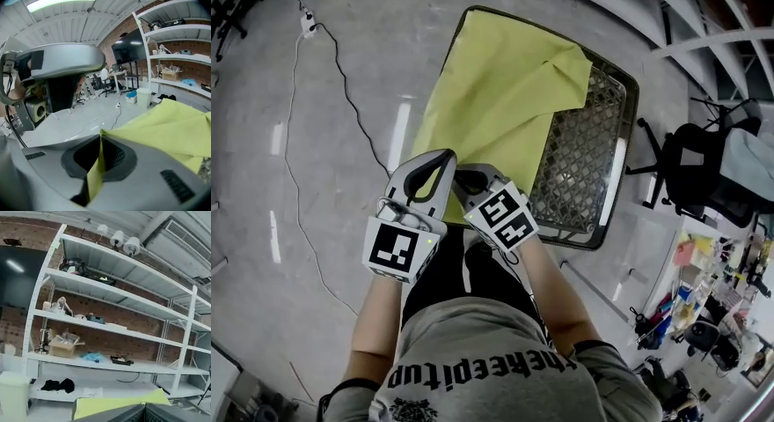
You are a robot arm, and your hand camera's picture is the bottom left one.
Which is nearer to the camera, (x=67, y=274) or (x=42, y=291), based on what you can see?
(x=67, y=274)

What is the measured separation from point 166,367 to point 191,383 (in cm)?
116.9

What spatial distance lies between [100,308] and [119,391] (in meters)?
1.239

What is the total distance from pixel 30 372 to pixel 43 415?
2.454 ft

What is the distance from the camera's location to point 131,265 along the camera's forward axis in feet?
5.050

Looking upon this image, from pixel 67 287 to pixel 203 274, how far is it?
242.2 centimetres

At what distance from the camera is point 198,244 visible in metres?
1.535

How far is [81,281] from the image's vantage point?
1.303 meters

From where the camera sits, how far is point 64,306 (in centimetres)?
140.1

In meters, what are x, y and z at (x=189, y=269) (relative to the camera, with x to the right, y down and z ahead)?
(1.535, -1.013, 2.052)

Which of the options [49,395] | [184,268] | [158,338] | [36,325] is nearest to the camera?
[49,395]

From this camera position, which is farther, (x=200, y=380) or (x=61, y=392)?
(x=200, y=380)

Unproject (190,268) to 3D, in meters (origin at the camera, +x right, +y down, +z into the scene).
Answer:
(1.539, -1.016, 2.004)

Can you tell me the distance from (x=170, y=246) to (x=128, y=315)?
132.4cm

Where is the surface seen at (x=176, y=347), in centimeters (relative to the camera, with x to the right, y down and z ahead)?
(141.8, 59.0, 215.5)

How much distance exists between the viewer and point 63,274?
1274mm

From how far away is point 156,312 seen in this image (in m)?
1.792

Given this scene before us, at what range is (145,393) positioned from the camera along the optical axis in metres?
1.471

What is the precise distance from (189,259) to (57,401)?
2935mm

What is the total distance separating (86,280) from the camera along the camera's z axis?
4.305ft

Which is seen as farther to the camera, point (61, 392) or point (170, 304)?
point (170, 304)

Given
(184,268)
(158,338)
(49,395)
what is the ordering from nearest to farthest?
(49,395) < (158,338) < (184,268)

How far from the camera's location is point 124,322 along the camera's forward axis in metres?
2.022
